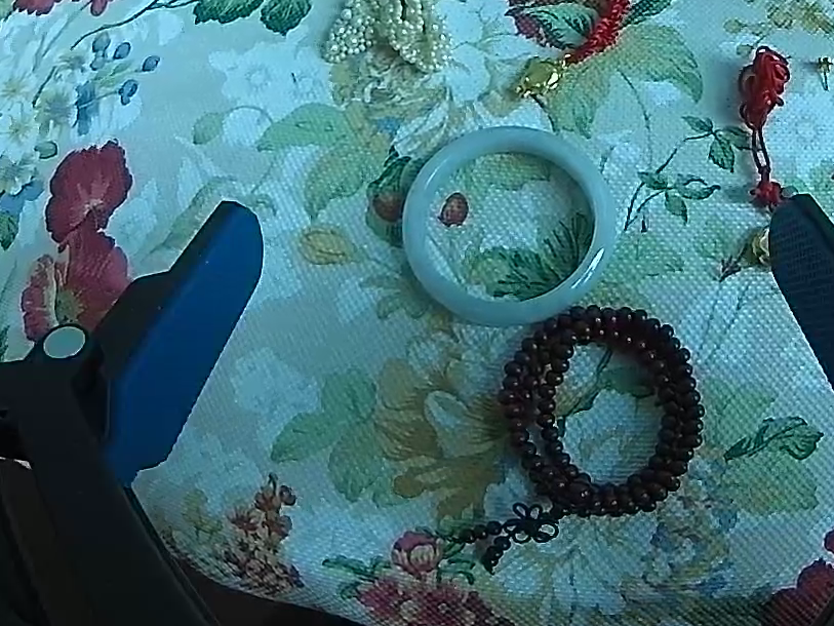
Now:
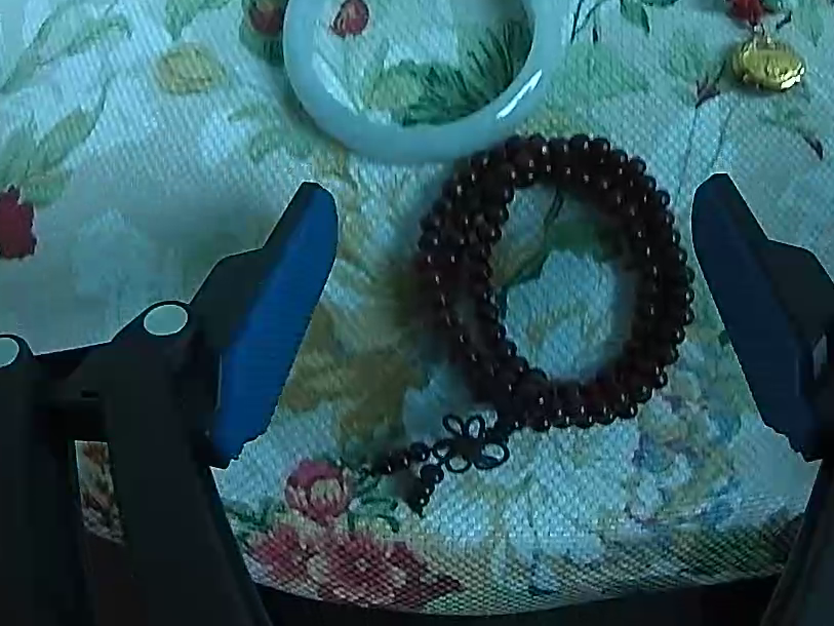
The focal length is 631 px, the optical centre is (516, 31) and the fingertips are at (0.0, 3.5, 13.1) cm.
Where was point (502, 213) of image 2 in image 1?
[565, 363]
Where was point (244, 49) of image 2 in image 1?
[370, 232]
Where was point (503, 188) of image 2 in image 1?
[566, 345]
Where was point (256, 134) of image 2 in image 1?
[382, 299]
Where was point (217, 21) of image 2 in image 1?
[348, 207]
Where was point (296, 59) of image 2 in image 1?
[412, 241]
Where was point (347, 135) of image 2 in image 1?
[451, 303]
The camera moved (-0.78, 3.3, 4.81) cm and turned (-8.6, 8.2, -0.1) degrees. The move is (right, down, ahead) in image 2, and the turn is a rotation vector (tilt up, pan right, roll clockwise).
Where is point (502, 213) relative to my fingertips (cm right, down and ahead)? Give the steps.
Same point in image 1: (565, 363)
Lens distortion: too large to triangulate
Estimated depth: about 13.5 cm
Right of the camera = (x - centre x) * depth / focal length = (502 - 516) * 13.5 / 631 = -0.3 cm
Down from the camera = (y - centre y) * depth / focal length = (213 - 31) * 13.5 / 631 = 3.9 cm
Offset = (right, down, depth) - fingertips = (-0.3, 3.9, 13.5) - (0.0, 3.5, 13.1) = (-0.3, 0.4, 0.4) cm
Between the fingers? yes
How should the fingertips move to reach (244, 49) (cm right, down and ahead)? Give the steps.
Same point in image 1: (370, 232)
Lens distortion: too large to triangulate
Estimated depth: about 15.4 cm
Right of the camera: about -7.1 cm
Down from the camera: about 0.5 cm
Offset = (right, down, depth) - fingertips = (-7.1, 0.5, 15.4) - (0.0, 3.5, 13.1) = (-7.1, -3.0, 2.3) cm
Between the fingers? no
